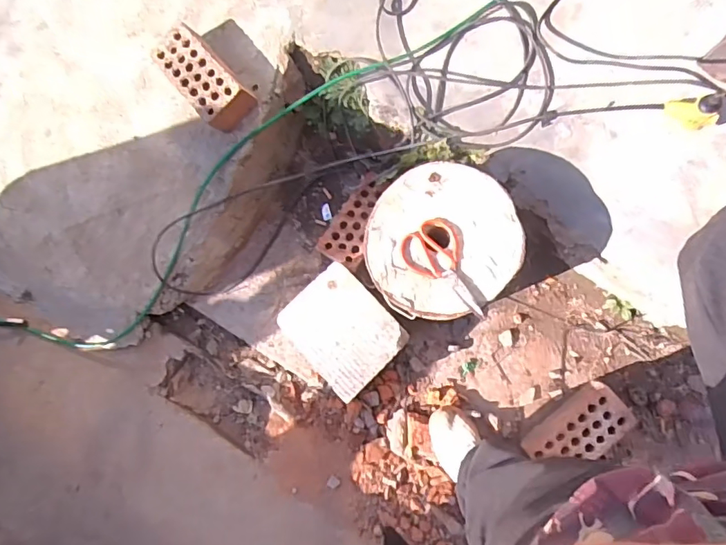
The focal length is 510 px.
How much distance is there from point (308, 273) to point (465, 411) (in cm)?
50.9

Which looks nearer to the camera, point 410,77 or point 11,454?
point 410,77

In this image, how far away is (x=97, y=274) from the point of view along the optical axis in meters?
1.224

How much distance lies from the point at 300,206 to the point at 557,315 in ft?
2.274

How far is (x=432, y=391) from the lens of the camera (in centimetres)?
124.3

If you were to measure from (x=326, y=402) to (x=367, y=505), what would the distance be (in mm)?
259

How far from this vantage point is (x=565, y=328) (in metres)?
1.252

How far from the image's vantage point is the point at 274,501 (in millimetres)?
1247

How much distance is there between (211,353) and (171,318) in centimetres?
13.7

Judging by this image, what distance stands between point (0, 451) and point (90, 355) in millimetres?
347

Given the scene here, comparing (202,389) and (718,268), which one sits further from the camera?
(202,389)

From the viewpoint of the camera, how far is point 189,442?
1.281m

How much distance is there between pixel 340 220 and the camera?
123.0 centimetres

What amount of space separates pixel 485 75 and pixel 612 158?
315mm

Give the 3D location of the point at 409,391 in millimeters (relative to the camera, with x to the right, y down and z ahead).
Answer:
(113, 290, 1245)

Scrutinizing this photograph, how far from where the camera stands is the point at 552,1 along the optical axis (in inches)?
41.75

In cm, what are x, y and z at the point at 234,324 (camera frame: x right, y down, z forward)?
(-33.2, 13.4, 130.5)

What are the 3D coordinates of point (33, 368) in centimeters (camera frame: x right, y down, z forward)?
(-84.7, 24.8, 129.4)

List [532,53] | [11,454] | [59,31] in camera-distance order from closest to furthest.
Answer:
1. [532,53]
2. [59,31]
3. [11,454]

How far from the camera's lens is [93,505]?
1264 millimetres

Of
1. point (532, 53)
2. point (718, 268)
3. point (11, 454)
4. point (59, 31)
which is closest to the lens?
point (718, 268)

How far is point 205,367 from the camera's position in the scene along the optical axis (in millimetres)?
1324

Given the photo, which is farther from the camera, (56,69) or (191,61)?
(56,69)
